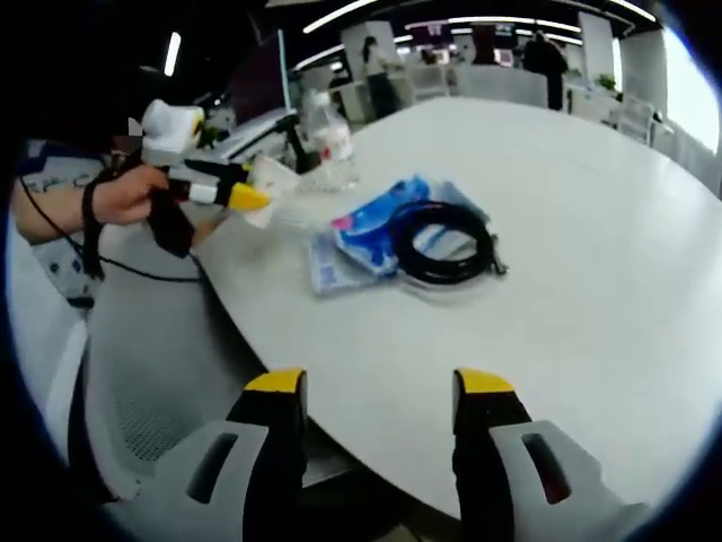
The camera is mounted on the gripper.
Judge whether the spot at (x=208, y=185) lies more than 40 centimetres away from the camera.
No.
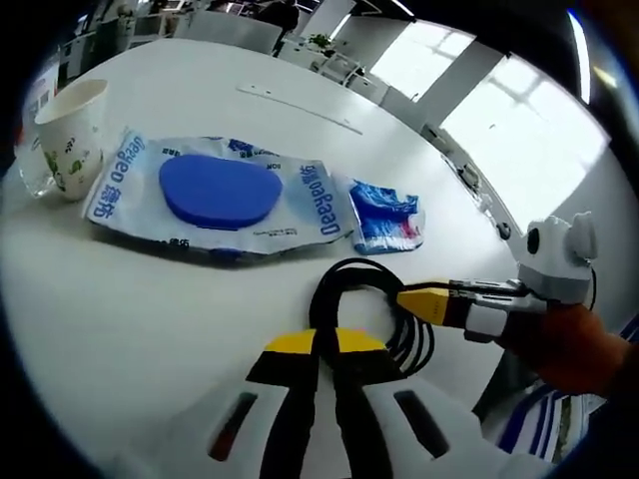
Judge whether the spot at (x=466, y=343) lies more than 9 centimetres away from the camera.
Yes.
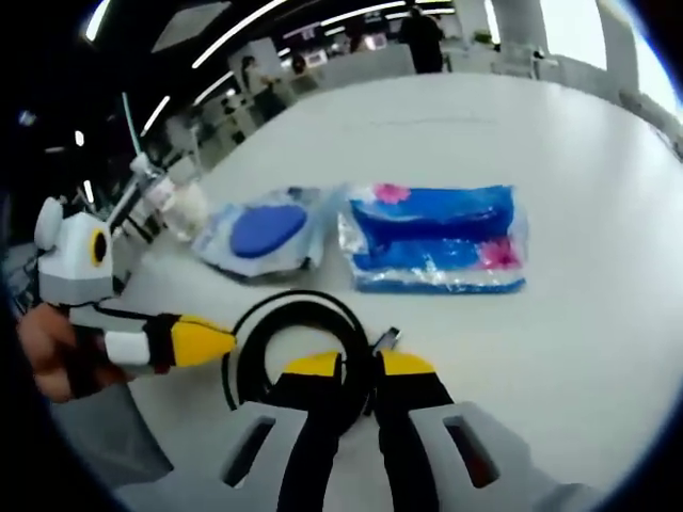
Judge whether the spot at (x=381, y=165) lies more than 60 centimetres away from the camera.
No.
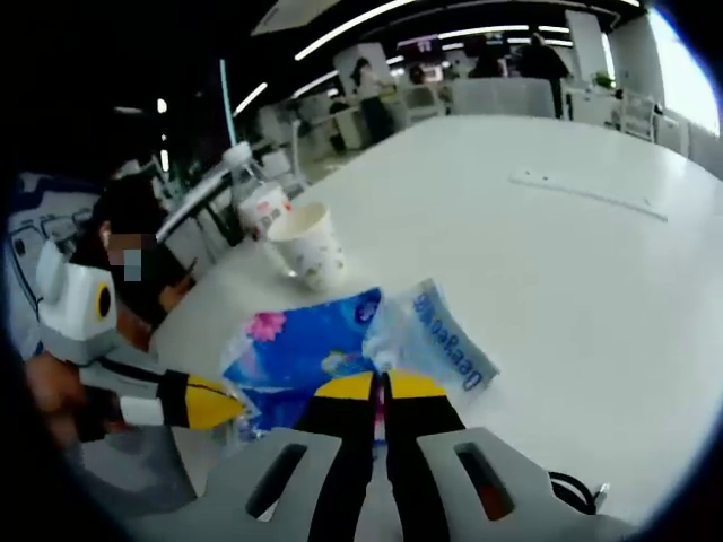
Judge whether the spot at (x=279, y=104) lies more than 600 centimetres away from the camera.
No.
